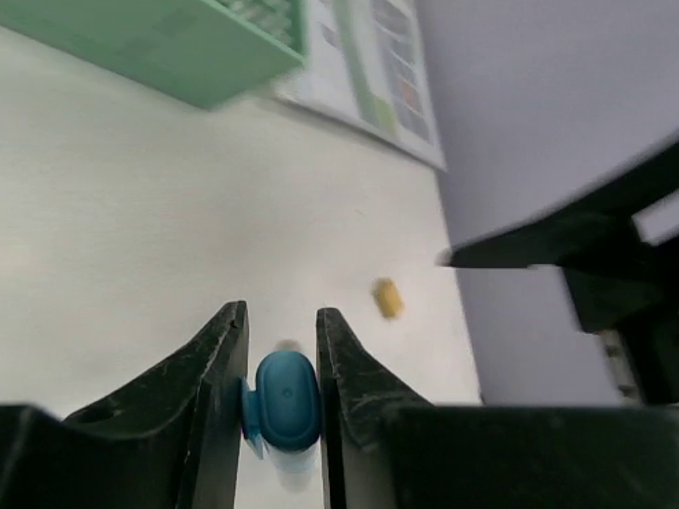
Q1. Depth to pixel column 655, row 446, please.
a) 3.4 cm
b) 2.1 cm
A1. a

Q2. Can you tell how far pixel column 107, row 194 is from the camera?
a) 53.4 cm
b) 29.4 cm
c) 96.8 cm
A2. b

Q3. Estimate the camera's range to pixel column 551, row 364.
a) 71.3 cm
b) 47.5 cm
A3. a

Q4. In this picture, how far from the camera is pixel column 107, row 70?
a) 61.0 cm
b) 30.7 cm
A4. b

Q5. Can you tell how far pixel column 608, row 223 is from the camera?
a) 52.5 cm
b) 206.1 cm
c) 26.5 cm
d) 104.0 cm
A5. c

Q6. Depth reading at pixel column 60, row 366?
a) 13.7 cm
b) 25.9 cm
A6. b

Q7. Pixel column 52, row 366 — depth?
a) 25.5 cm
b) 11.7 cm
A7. a

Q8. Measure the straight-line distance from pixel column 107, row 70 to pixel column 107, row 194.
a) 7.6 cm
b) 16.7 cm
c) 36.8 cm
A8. a

